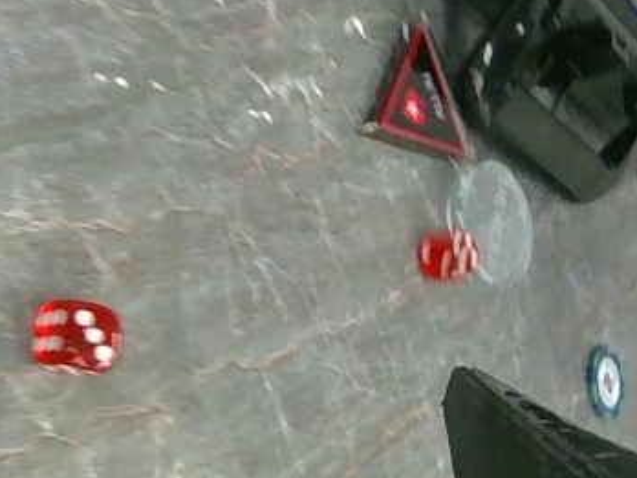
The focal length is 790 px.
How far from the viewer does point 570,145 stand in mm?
402

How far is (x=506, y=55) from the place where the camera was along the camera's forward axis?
1.169 ft

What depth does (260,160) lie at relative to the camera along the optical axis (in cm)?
27.7

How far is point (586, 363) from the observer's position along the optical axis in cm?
43.7

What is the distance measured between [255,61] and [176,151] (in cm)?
5.3

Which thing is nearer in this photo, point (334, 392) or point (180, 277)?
point (180, 277)

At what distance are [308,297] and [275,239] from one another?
2.5 centimetres

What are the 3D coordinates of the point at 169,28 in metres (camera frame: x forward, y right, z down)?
(0.256, -0.049, -0.068)

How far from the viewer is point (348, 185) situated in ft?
1.019

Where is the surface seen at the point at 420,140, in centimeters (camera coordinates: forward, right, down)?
(33.7, 4.1, -4.0)

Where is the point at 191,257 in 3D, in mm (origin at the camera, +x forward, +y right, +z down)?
(248, -41, 6)

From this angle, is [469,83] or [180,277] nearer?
[180,277]

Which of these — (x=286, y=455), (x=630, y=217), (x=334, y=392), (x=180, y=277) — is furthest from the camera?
(x=630, y=217)

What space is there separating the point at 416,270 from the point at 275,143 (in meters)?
0.088

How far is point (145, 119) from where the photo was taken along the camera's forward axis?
243mm

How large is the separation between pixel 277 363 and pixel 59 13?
13.1 centimetres

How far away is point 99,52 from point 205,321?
0.290 ft

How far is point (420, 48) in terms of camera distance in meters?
0.348

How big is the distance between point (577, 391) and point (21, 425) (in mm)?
310

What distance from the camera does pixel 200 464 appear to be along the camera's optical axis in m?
0.238

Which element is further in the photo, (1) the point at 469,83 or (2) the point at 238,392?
(1) the point at 469,83

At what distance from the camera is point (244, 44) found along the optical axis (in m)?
0.281

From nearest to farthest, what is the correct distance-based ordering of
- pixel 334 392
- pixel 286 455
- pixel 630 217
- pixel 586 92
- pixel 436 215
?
pixel 286 455
pixel 334 392
pixel 436 215
pixel 586 92
pixel 630 217
